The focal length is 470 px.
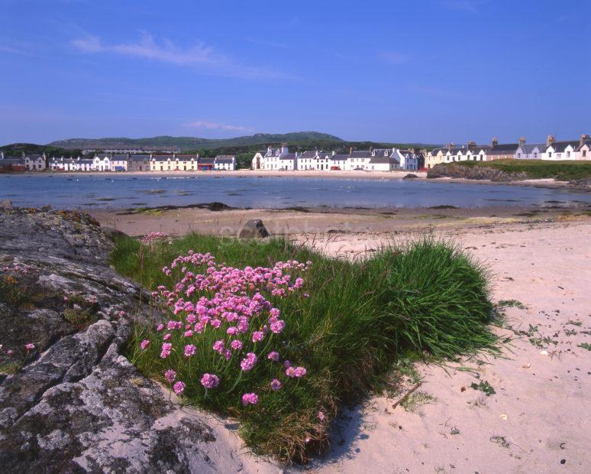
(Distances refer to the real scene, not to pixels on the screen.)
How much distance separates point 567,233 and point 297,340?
42.5 feet

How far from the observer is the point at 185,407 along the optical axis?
2.91 m

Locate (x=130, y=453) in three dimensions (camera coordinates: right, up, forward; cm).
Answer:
(-82, -107, 232)

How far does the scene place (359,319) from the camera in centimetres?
407

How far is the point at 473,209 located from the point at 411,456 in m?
28.3

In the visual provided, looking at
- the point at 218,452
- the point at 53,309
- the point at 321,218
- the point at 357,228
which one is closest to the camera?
the point at 218,452

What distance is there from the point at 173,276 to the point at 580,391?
4043mm

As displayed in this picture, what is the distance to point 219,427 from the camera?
113 inches

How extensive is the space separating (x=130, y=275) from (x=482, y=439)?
13.4 feet

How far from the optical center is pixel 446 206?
30.6 meters

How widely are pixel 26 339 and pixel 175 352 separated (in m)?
0.91

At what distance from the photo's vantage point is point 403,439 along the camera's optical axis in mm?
3357

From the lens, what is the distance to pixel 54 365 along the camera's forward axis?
2789 mm

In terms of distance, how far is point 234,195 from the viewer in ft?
147

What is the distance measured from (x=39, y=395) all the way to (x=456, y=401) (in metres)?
3.07

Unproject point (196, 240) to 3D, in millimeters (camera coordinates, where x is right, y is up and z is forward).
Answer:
(-1459, -51, 6898)

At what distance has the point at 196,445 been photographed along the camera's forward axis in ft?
8.53

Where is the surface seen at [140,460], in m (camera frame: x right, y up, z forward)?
(-0.77, -1.10, 2.31)

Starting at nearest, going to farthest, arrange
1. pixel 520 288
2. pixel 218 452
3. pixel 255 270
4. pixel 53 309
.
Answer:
pixel 218 452
pixel 53 309
pixel 255 270
pixel 520 288

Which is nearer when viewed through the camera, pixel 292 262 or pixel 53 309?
pixel 53 309

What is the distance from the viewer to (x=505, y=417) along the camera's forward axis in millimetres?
3678

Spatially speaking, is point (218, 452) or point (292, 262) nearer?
point (218, 452)

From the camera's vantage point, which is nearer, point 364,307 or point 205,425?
point 205,425
